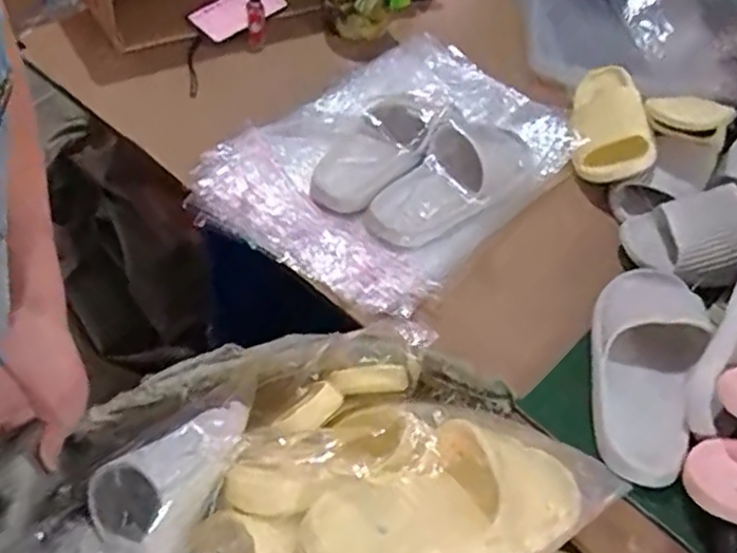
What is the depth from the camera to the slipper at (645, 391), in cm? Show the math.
Edge pixels: (666, 274), (621, 476)
Real size across the line of sight ≈ 21.7 cm
Size in the image = √((666 − 621)² + (476 − 274)²) = 207 px
Focal length ≈ 710 px
Depth = focal length × real size / size in the image = 710 × 21.7 / 207 = 74.4 cm
